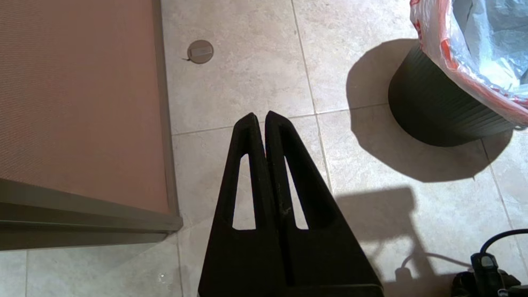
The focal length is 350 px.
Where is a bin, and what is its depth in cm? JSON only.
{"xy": [433, 108], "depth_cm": 59.3}
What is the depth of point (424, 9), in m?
0.470
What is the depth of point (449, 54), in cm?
42.2
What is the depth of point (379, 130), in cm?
70.0
